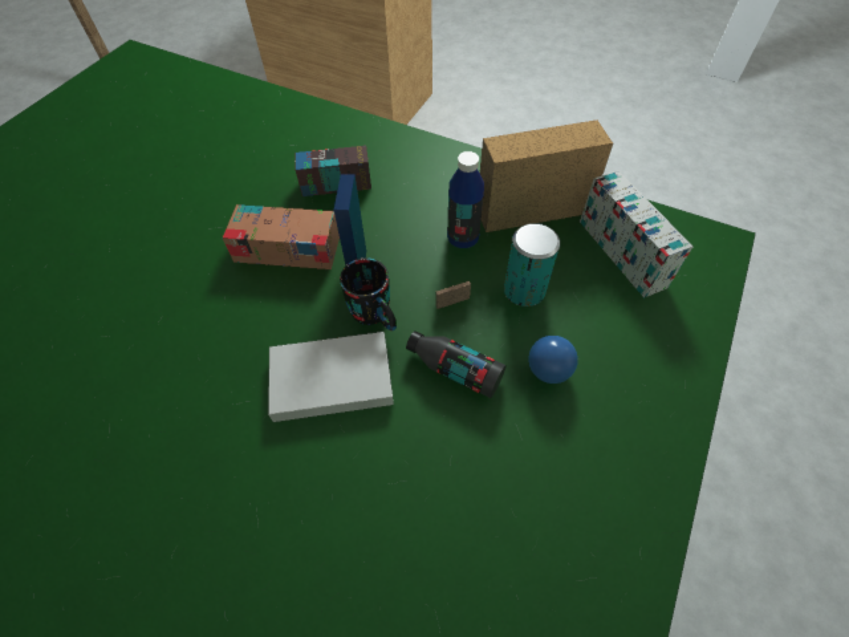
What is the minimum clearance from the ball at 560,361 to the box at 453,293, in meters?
0.136

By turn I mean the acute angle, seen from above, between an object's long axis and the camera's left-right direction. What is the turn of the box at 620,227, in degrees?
66

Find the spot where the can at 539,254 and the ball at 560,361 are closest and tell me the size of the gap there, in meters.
0.079

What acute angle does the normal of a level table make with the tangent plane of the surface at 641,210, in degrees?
90

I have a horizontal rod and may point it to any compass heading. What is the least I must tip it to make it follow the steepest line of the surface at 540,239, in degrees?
0

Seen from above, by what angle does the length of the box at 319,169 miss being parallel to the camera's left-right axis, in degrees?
8

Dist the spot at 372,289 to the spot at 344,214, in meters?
0.150

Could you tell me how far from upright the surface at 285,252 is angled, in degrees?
0

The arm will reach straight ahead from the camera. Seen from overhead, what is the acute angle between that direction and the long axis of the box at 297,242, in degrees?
83

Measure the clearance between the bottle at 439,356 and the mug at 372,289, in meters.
0.024

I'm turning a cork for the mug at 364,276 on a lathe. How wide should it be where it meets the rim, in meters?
0.065

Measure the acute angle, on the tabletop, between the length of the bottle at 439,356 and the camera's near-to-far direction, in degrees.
60

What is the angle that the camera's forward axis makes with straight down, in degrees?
34

